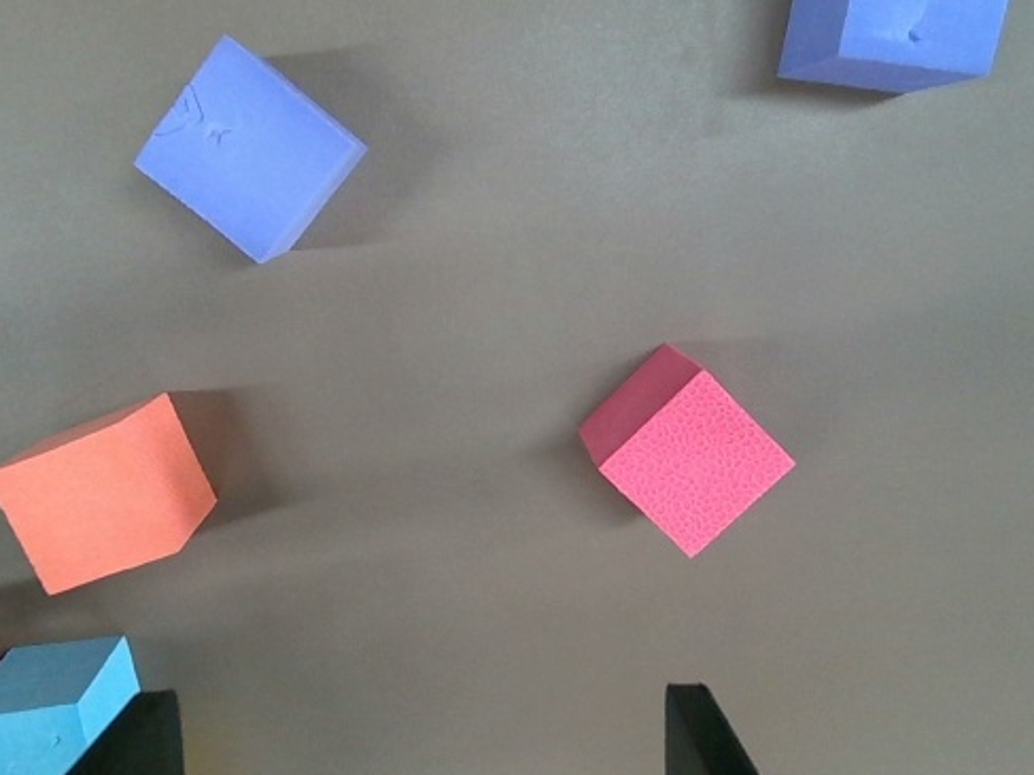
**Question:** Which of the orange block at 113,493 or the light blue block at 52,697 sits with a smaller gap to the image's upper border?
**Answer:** the orange block

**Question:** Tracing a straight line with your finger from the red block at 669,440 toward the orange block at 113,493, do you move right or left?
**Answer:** left

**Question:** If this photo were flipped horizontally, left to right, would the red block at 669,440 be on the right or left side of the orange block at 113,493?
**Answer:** left

